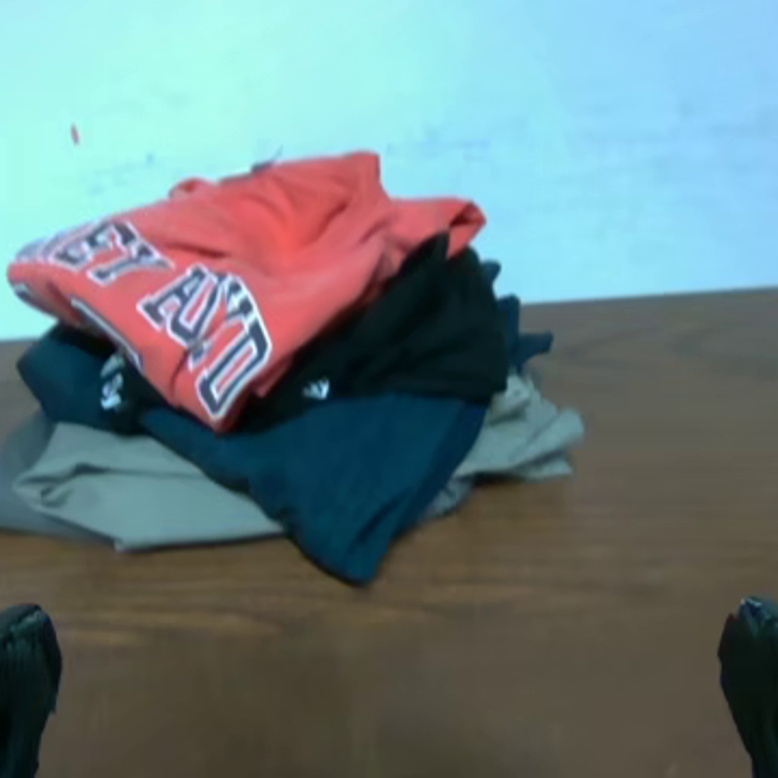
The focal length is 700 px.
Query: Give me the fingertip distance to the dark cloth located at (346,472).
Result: 235mm
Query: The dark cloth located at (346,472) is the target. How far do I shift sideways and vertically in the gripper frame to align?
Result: left: 21mm / down: 107mm
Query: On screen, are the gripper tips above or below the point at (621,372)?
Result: below
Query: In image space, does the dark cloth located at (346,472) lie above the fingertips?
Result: yes
